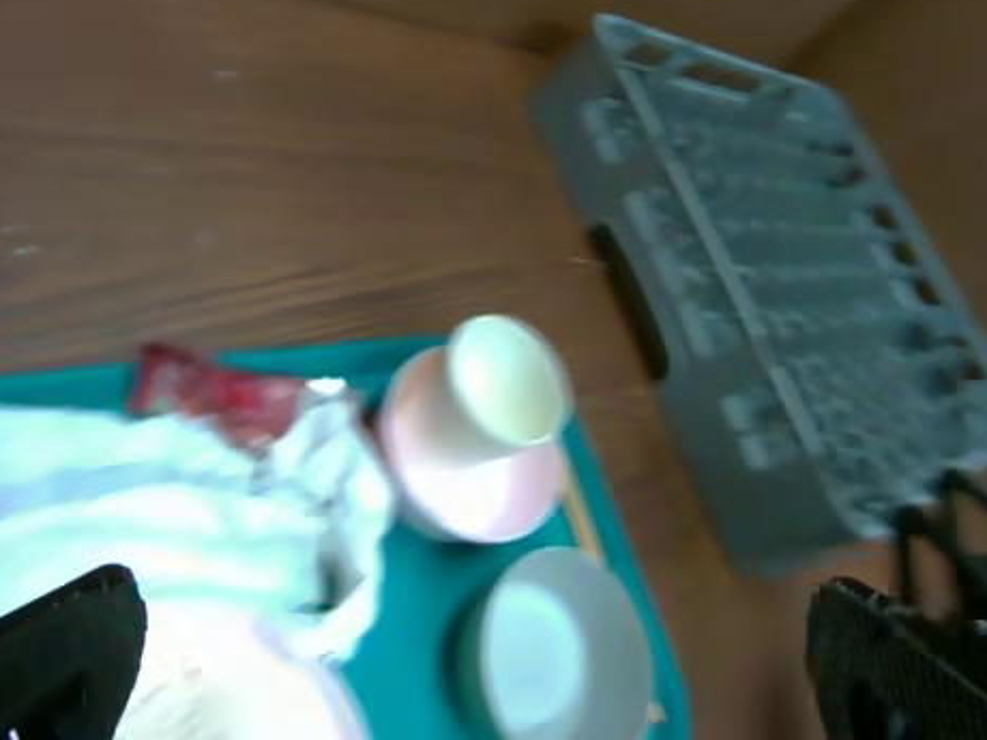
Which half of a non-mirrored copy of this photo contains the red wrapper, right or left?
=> Left.
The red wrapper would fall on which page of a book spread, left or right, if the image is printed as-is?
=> Left.
